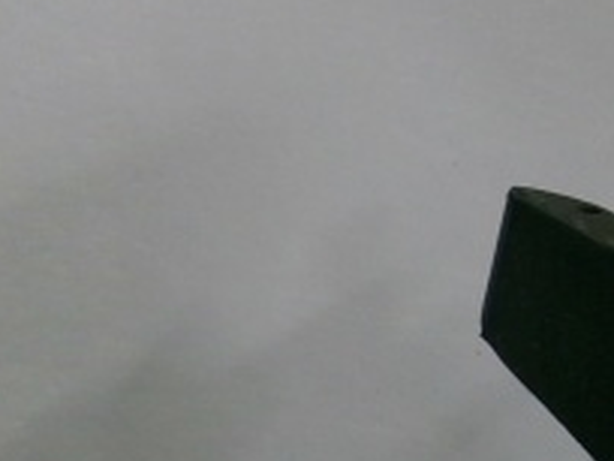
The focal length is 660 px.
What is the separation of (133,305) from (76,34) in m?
0.09

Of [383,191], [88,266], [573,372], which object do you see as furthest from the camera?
[383,191]

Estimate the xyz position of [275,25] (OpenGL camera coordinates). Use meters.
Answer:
(-0.010, 0.058, -0.194)

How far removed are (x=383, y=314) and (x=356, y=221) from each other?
0.082 feet

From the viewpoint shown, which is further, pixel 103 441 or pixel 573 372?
pixel 103 441

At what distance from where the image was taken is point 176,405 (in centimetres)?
12.7

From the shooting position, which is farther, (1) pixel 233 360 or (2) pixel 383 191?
(2) pixel 383 191

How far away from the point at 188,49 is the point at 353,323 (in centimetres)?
9.1

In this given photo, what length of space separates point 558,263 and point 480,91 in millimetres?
108

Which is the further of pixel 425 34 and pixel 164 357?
pixel 425 34

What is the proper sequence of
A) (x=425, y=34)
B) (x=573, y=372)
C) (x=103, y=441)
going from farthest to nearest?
(x=425, y=34)
(x=103, y=441)
(x=573, y=372)

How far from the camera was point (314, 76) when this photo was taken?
185 millimetres

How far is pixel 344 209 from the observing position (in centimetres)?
16.2

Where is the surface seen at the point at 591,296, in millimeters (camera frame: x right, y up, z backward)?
(35, -9, -88)

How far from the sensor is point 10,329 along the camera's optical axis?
129mm

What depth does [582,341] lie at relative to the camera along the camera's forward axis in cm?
9.0

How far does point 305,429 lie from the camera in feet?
0.42

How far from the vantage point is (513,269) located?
102 mm

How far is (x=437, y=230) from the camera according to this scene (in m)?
0.16

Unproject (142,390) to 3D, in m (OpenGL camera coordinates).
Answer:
(-0.033, -0.032, -0.127)

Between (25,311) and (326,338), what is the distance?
0.213ft

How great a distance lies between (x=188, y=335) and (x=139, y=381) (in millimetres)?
14

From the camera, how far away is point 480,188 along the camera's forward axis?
0.17m
